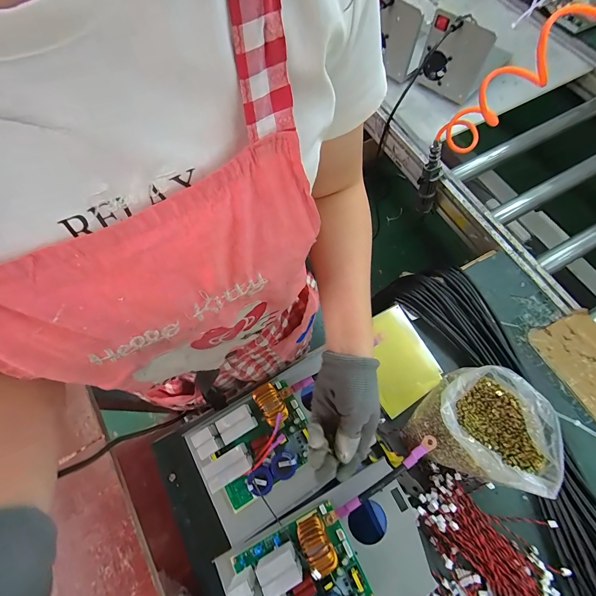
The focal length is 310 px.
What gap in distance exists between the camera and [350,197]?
362mm

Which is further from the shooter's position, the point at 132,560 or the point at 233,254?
the point at 132,560

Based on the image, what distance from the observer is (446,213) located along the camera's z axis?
77.0cm

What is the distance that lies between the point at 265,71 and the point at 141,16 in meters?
0.058

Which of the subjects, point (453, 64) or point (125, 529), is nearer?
point (125, 529)

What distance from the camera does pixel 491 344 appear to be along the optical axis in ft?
1.907

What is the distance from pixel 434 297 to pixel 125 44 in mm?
617

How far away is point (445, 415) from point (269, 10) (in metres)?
0.489

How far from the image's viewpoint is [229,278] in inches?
8.85

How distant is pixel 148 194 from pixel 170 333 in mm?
102

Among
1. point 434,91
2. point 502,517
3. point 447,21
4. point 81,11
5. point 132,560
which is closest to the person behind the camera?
point 81,11

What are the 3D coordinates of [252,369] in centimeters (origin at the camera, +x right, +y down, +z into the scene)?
(-6.7, 10.5, 45.2)

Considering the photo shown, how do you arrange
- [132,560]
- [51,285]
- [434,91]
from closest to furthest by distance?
[51,285] < [132,560] < [434,91]

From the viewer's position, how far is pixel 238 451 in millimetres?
397

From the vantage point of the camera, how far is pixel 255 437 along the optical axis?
46.4cm

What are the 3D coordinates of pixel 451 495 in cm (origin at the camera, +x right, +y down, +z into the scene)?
(24.6, 31.6, 49.2)

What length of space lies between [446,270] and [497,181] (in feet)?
1.734

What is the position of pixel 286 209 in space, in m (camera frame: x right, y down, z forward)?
(-0.008, -0.062, 0.215)

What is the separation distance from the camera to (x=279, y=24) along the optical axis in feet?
0.503

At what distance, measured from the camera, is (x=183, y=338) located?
246mm

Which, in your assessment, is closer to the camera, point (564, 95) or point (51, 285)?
point (51, 285)

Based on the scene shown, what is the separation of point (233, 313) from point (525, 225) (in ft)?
3.380

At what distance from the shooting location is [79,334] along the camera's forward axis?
19.8 cm
